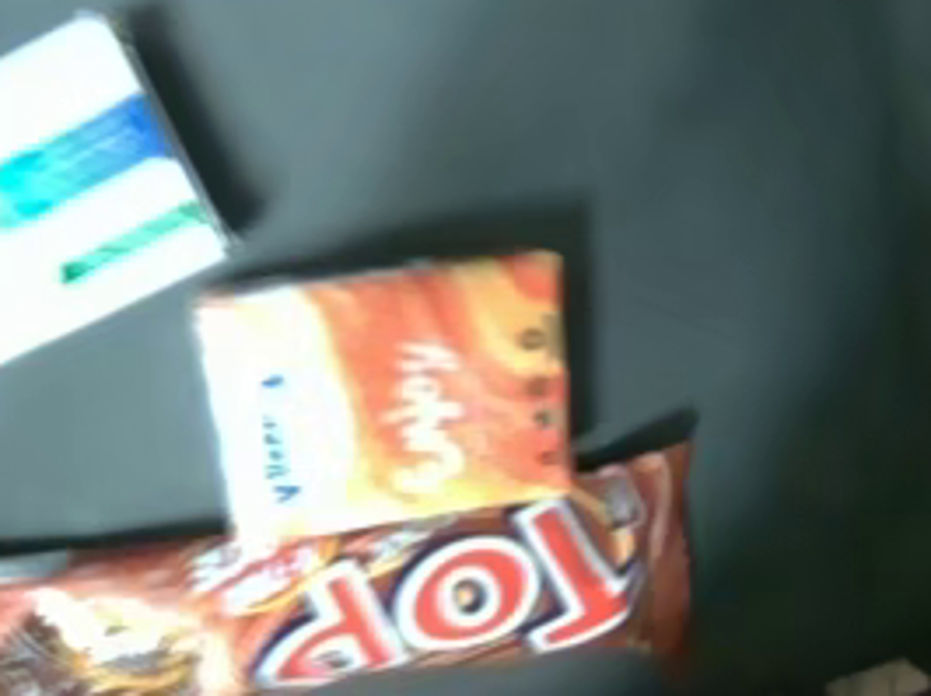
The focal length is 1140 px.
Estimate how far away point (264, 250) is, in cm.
24.8
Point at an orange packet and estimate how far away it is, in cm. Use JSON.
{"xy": [386, 386], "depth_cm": 23.7}
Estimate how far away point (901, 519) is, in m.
0.271
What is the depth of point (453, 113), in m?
0.245
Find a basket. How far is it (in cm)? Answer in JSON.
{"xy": [925, 82], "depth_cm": 25.2}
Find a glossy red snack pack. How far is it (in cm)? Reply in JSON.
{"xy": [85, 645], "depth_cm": 25.2}
